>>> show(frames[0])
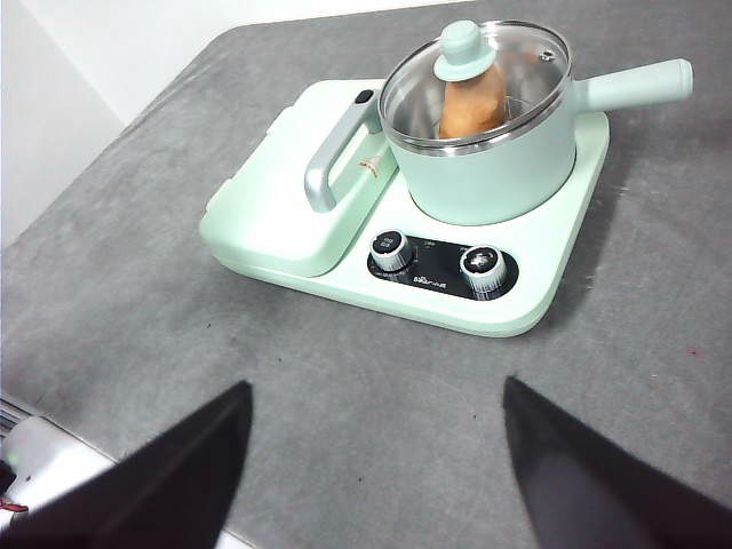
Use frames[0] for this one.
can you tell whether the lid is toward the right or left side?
Right

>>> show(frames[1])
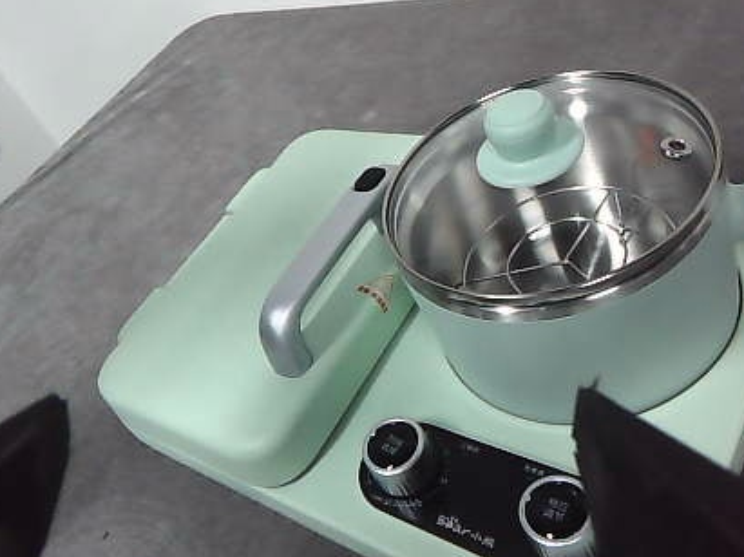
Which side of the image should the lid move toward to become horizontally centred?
Left

